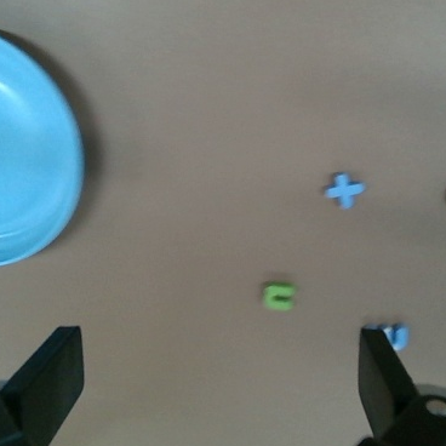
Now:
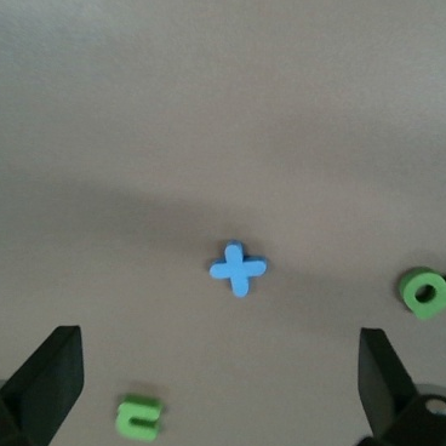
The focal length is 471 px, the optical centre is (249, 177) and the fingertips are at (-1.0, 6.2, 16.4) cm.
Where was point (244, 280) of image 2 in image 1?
[348, 197]
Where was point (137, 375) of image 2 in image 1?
[274, 268]
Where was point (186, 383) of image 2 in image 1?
[309, 270]
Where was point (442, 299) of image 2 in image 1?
out of view
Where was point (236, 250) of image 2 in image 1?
[343, 178]
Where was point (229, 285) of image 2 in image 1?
[337, 201]
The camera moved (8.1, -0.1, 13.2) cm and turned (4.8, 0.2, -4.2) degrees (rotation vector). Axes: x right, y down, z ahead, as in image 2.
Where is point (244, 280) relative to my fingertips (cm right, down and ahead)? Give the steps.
Same point in image 1: (348, 197)
Lens distortion: small
With the camera's turn undone = (348, 197) rotated by (-4.8, -0.2, 4.2) degrees = (344, 244)
Disparity in x = 344 - 244 = 100 px
Pixels from centre = 344 - 249 = 95 px
Depth = (focal length × move right - pixels from centre × move ahead) / disparity = (471 × 8.1 - 95 × 13.2) / 100 = (3815.1 - 1254) / 100 = 2561.1 / 100 = 25.6 cm
Right of the camera = (x - centre x) × depth / focal length = (244 - 249) × 25.6 / 471 = -0.3 cm
Down from the camera = (y - centre y) × depth / focal length = (280 - 177) × 25.6 / 471 = 5.6 cm
From the fingertips = (right, down, depth) - fingertips = (-0.3, 5.6, 25.6) - (-1.0, 6.2, 16.4) = (0.7, -0.6, 9.2) cm
If I closed now, would that point be between the fingertips? no
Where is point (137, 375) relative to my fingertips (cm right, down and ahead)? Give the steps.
Same point in image 1: (274, 268)
Lens distortion: small
With the camera's turn undone = (274, 268) rotated by (-4.8, -0.2, 4.2) degrees = (265, 311)
Disparity in x = 265 - 137 = 128 px
Pixels from centre = 265 - 249 = 16 px
Depth = (focal length × move right - pixels from centre × move ahead) / disparity = (471 × 8.1 - 16 × 13.2) / 128 = (3815.1 - 211.2) / 128 = 3603.9 / 128 = 28.2 cm
Right of the camera = (x - centre x) × depth / focal length = (137 - 249) × 28.2 / 471 = -6.7 cm
Down from the camera = (y - centre y) × depth / focal length = (375 - 177) × 28.2 / 471 = 11.9 cm
From the fingertips = (right, down, depth) - fingertips = (-6.7, 11.9, 28.2) - (-1.0, 6.2, 16.4) = (-5.7, 5.7, 11.8) cm
If I closed now, would that point be between the fingertips? no
